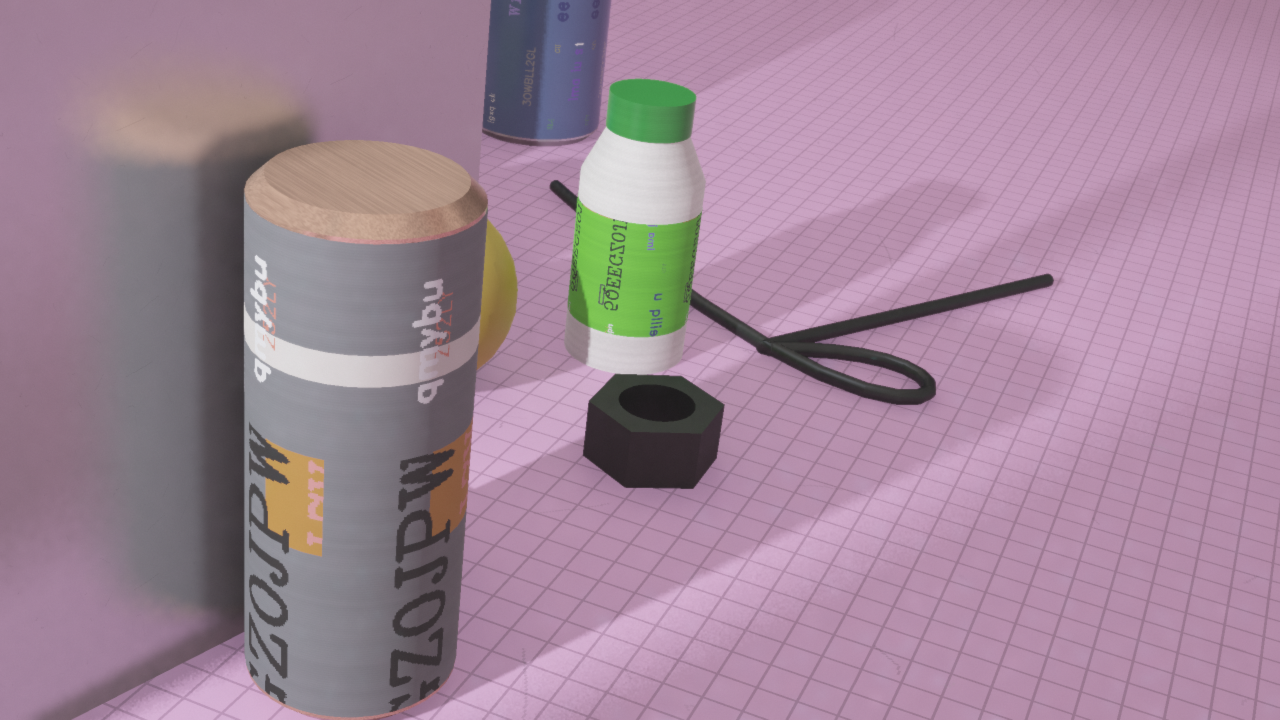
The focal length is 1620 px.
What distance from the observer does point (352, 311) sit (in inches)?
13.44

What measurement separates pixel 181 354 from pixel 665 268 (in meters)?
0.224

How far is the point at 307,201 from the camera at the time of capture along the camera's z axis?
33.9 cm

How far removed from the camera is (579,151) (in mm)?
782

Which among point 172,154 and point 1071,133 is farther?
point 1071,133

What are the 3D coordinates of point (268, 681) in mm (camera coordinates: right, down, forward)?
(-90, 78, 393)

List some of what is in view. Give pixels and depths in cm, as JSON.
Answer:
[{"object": "nut", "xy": [649, 442], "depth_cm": 50.2}, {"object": "bottle", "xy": [636, 232], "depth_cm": 55.3}]

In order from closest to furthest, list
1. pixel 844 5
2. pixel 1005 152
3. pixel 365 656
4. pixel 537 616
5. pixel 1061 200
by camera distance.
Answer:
pixel 365 656 < pixel 537 616 < pixel 1061 200 < pixel 1005 152 < pixel 844 5

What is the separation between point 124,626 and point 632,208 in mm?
232

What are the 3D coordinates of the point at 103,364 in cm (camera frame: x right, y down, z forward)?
(-11.8, 0.1, 35.5)

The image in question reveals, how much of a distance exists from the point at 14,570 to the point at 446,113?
151mm

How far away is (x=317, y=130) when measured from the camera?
379 mm

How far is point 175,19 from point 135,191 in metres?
0.037

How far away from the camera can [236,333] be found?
0.382m

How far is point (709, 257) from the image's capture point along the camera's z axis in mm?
682

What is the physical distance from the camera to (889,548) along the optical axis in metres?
0.494

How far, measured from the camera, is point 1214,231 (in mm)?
779

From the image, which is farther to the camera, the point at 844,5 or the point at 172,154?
the point at 844,5
